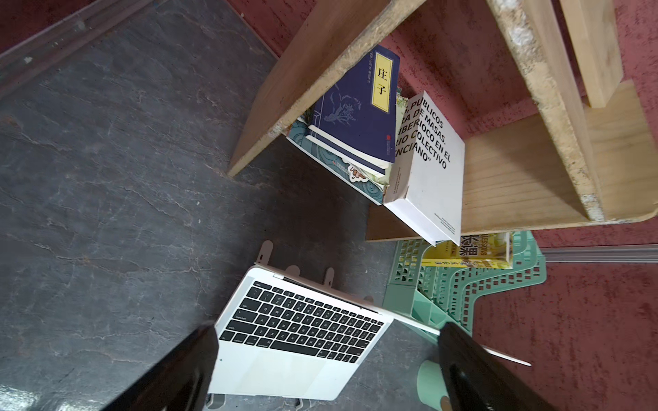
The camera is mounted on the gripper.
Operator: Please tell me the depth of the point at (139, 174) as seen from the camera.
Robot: Around 35.3 centimeters
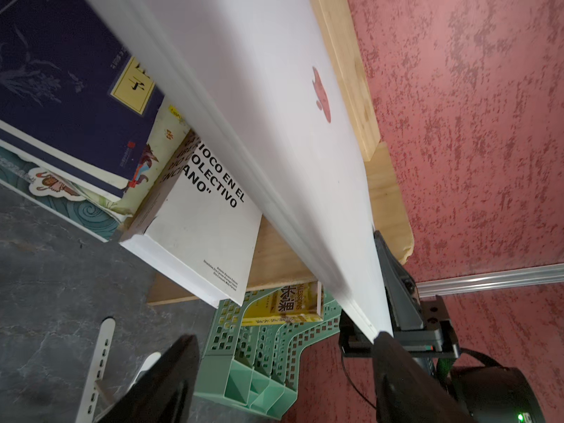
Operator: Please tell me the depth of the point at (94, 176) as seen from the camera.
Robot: Around 20.9 centimeters
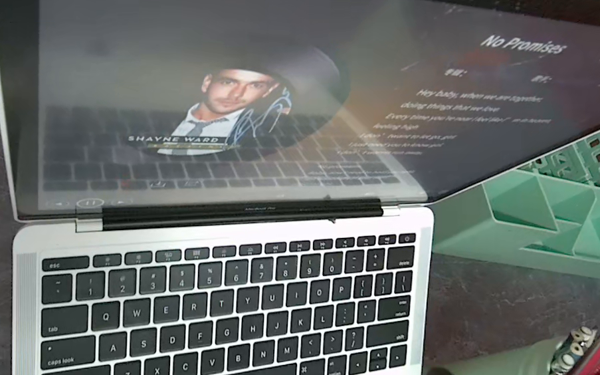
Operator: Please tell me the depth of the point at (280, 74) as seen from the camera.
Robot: Around 15.0 centimeters
